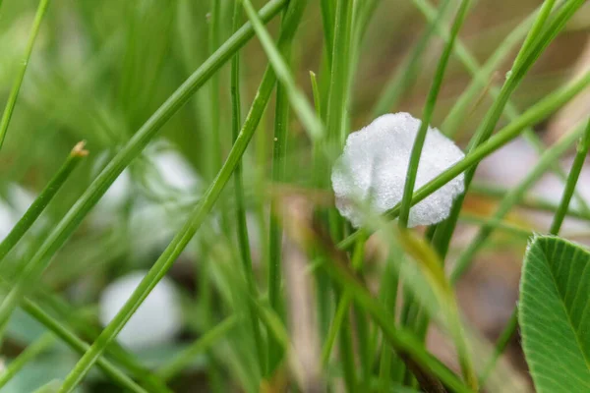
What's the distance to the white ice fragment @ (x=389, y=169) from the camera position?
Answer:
114 millimeters.
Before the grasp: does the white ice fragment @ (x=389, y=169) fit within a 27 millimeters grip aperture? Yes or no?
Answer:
Yes.
